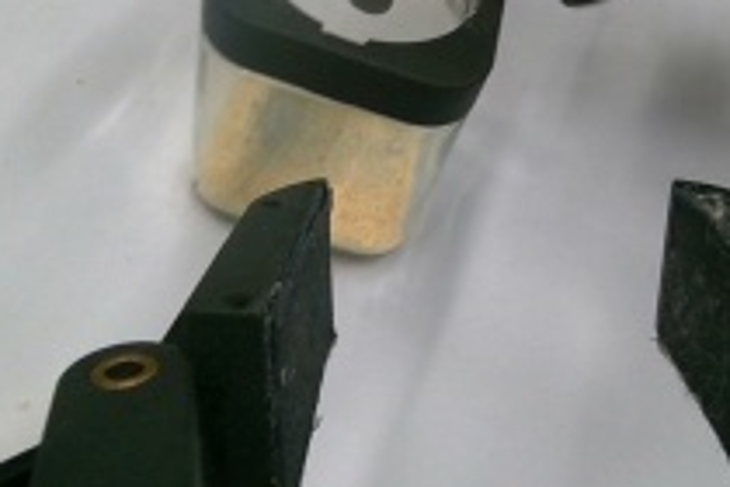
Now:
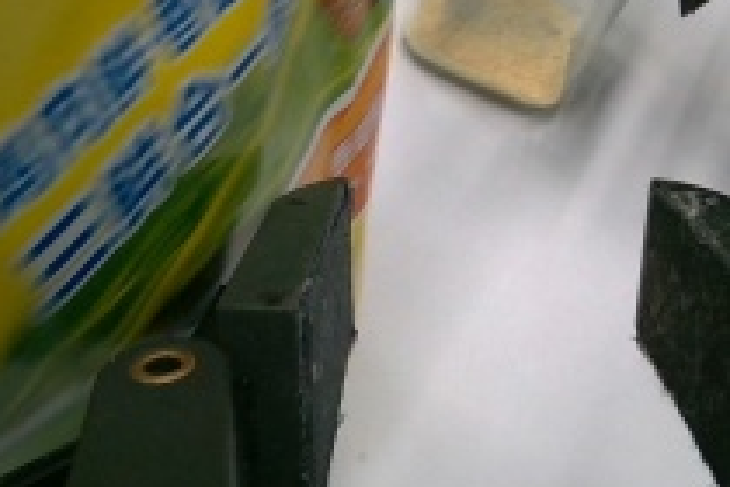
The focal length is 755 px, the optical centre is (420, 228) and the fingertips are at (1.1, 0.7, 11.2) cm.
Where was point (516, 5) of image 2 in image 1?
[320, 145]
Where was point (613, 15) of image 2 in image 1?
[446, 146]
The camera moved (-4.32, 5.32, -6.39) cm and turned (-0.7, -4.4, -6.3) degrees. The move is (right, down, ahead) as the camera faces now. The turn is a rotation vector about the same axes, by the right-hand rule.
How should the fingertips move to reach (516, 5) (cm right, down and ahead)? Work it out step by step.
Match in image 1: (320, 145)
Lens distortion: small
With the camera's turn undone = (320, 145) rotated by (0.7, 4.4, 6.3) degrees = (388, 129)
Disparity in x = 388 - 516 = -128 px
Pixels from centre = 388 - 420 = -32 px
Depth = (focal length · move right - pixels from centre · move ahead) / disparity = (755 · (-4.32) - (-32) · (-6.39)) / (-128) = (-3261.6 - 204.48) / (-128) = -3466.08 / (-128) = 27.1 cm
Right of the camera = (x - centre x) · depth / focal length = (516 - 420) · 27.1 / 755 = 3.4 cm
Down from the camera = (y - centre y) · depth / focal length = (5 - 228) · 27.1 / 755 = -8.0 cm
Offset = (right, down, depth) - fingertips = (3.4, -8.0, 27.1) - (1.1, 0.7, 11.2) = (2.3, -8.7, 15.9) cm
Between the fingers? no
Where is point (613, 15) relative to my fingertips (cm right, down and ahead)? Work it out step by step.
Match in image 1: (446, 146)
Lens distortion: small
With the camera's turn undone = (446, 146) rotated by (0.7, 4.4, 6.3) degrees = (514, 143)
Disparity in y = 143 - 15 = 128 px
Pixels from centre = 143 - 228 = -85 px
Depth = (focal length · move down - pixels from centre · move ahead) / disparity = (755 · 5.32 - (-85) · (-6.39)) / 128 = (4016.6 - 543.15) / 128 = 3473.45 / 128 = 27.1 cm
Right of the camera = (x - centre x) · depth / focal length = (613 - 420) · 27.1 / 755 = 6.9 cm
Down from the camera = (y - centre y) · depth / focal length = (15 - 228) · 27.1 / 755 = -7.6 cm
Offset = (right, down, depth) - fingertips = (6.9, -7.6, 27.1) - (1.1, 0.7, 11.2) = (5.8, -8.3, 15.9) cm
Between the fingers? no
